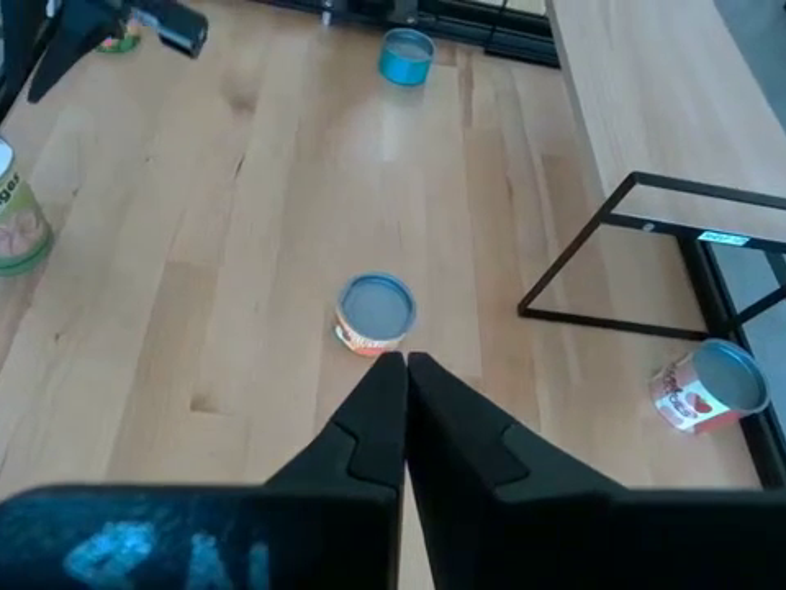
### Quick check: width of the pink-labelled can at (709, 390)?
2.4 inches

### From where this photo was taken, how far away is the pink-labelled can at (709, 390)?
16.4 inches

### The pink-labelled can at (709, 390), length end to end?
3.4 inches

